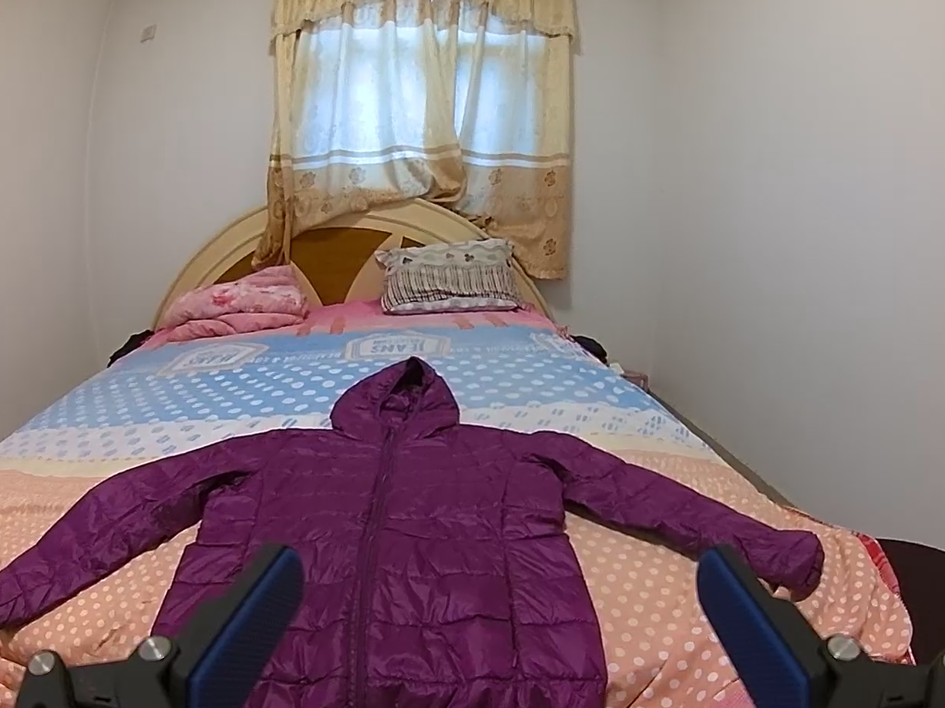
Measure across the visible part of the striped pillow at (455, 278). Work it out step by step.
Actual size ≈ 56.3 cm
Edge pixels: (384, 285), (513, 273)
Size in pixels = √((513 - 384)² + (285 - 273)²) = 130 px
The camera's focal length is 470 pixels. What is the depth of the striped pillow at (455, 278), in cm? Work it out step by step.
Depth = focal length × actual size / size in pixels = 470 × 56.3 / 130 = 203.5 cm
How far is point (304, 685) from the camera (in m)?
0.314
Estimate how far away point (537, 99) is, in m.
1.903
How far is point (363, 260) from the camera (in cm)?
203.2
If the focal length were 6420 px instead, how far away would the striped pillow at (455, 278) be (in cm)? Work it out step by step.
Depth = focal length × actual size / size in pixels = 6420 × 56.3 / 130 = 2780.4 cm
